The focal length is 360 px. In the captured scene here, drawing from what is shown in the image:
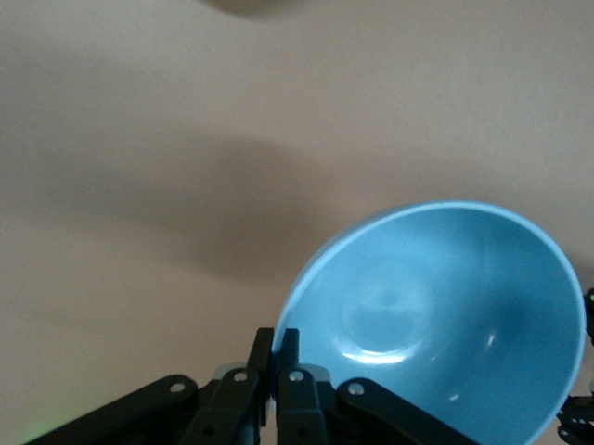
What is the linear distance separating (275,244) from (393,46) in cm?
19.9

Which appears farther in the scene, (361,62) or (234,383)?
(361,62)

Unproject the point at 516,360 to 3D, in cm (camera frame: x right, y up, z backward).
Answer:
(10.6, -6.5, -17.4)

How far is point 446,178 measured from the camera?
1.068ft

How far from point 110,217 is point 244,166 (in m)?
0.138

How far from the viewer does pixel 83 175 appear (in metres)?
0.324

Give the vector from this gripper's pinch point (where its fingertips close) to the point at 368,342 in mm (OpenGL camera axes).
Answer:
(48, -2, -35)

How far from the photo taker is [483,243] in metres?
0.168

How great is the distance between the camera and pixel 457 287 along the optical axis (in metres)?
0.187

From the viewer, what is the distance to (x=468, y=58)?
292mm

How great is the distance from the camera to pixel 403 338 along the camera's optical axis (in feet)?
0.655

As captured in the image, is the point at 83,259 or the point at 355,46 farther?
the point at 83,259

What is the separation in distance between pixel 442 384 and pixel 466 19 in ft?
0.888

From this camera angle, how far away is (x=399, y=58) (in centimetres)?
29.2

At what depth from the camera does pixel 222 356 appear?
1.284 feet

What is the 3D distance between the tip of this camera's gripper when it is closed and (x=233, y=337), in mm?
234

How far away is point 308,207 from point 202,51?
15.8cm

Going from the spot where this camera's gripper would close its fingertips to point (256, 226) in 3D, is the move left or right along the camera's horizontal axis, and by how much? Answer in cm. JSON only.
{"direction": "left", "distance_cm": 3.1}

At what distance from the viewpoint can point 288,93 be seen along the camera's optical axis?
0.301 meters

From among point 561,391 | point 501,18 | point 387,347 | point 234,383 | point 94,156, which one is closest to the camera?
point 234,383

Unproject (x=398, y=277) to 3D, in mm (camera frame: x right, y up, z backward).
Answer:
(52, -27, -189)

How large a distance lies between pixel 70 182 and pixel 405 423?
34.5 cm

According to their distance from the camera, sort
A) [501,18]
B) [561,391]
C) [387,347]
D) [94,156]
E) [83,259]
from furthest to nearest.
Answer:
[83,259], [94,156], [501,18], [387,347], [561,391]

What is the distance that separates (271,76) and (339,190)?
0.114 metres

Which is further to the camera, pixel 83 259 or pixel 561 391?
pixel 83 259

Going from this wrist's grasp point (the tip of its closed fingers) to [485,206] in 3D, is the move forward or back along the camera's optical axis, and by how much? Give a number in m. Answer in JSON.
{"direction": "back", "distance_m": 0.027}

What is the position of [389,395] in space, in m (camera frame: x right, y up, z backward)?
(0.027, -0.051, -0.108)
